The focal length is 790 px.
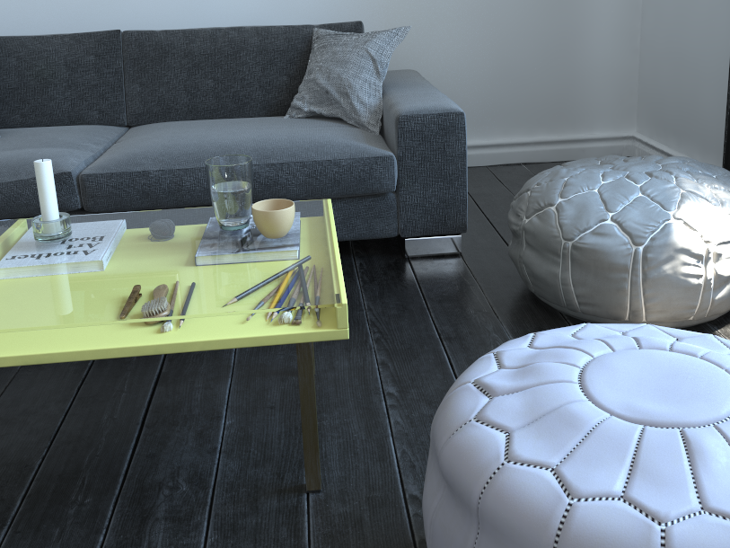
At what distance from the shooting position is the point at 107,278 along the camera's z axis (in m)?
10.5

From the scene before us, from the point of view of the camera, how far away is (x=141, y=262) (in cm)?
1067

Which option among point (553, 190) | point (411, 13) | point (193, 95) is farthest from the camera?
point (411, 13)

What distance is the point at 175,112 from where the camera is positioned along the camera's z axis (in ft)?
9.90

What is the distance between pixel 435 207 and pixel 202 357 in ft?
2.96

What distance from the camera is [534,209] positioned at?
2.09m

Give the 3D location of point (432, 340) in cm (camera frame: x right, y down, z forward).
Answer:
(17, 17, 204)

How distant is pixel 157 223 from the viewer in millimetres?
10774

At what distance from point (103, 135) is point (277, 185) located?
0.86 metres

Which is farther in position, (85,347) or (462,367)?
(462,367)

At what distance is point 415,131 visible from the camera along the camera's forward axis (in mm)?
2410

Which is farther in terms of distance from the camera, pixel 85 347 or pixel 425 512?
pixel 85 347

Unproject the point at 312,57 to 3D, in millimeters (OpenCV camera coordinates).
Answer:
(-202, -818, 2934)

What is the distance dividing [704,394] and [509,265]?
1.48m

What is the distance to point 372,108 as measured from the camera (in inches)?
108

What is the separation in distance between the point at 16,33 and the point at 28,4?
0.13 meters

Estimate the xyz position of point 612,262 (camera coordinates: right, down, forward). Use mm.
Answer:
(601, -28, 1920)

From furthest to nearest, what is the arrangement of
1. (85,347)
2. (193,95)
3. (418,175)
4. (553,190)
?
(193,95), (418,175), (553,190), (85,347)

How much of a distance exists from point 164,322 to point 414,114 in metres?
1.27

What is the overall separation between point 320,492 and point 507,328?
78 cm

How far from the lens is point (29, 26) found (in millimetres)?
3271

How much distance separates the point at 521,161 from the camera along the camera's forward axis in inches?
144

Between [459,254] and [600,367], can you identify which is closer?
[600,367]
